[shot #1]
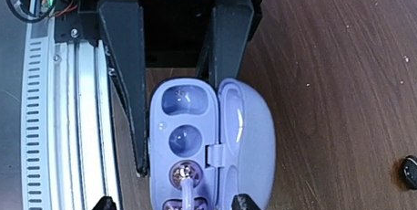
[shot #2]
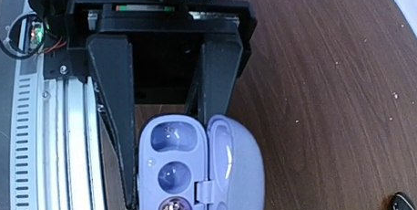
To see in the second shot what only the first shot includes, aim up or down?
down

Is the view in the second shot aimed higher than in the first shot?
yes

